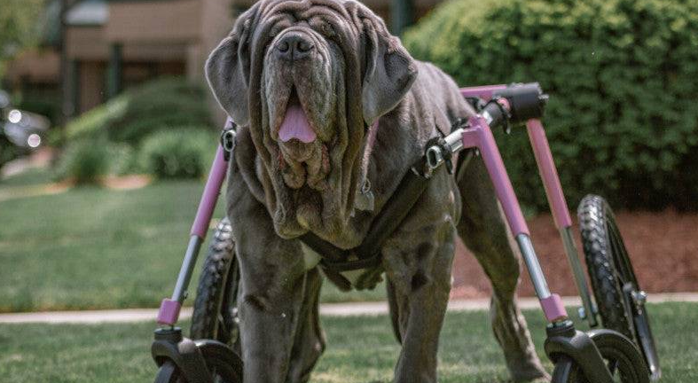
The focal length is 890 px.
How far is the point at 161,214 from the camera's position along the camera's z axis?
13887 mm

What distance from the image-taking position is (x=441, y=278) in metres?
3.50

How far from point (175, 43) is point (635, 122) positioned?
79.9 ft

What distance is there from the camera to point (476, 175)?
444 centimetres

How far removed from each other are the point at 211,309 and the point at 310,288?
0.57 meters

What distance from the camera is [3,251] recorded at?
11.7m

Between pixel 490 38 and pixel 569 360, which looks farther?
pixel 490 38

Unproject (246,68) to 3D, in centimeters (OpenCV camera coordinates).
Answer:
(-37, -44, 319)

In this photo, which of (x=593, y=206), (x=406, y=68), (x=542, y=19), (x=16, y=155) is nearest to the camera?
(x=406, y=68)

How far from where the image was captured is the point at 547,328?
11.4 ft

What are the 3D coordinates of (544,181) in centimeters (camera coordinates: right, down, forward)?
(104, -5, 473)

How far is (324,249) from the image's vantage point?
3.48 metres

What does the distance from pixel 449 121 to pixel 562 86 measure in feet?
16.1

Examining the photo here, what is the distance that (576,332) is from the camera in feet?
11.2

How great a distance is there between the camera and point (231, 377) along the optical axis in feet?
12.5

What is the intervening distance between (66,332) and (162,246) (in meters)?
4.34

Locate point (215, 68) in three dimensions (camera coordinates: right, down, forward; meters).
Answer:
(-0.49, -0.45, 3.24)

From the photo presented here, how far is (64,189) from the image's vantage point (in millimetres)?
18879

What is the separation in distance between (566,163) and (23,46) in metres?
31.7

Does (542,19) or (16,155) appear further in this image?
(16,155)

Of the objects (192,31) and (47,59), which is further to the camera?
(47,59)

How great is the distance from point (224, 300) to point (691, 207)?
6821mm

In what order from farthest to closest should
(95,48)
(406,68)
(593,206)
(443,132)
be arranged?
(95,48)
(593,206)
(443,132)
(406,68)
